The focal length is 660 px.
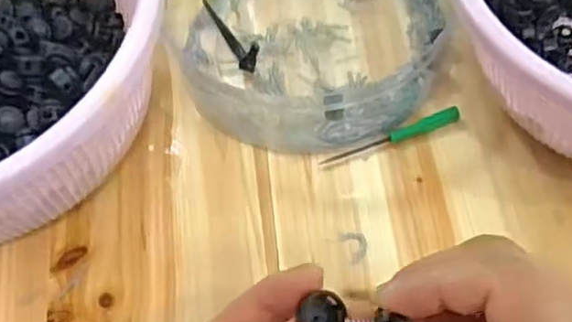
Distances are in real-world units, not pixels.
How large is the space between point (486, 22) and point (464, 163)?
0.104m

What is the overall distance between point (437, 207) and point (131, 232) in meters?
0.195

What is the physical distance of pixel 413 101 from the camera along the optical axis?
0.444 meters

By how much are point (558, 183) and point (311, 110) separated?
0.552 feet

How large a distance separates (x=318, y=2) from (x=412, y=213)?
19.7cm

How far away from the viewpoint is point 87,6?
0.508 metres

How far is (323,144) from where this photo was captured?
44.5 centimetres

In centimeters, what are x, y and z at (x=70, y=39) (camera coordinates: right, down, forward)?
(-14.2, -7.8, 46.9)

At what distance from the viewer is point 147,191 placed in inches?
17.45

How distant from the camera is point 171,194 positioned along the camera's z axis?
44.1 centimetres

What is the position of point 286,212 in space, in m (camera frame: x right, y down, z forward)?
(0.001, 0.034, 0.422)

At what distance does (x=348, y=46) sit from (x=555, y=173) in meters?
0.173

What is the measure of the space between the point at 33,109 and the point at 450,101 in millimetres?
268

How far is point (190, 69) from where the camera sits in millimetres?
498

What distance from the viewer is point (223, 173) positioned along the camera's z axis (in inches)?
17.53

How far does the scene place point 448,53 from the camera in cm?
48.6

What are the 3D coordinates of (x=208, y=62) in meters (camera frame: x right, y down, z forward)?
(-0.055, -0.069, 0.500)

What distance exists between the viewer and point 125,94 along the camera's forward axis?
1.193ft
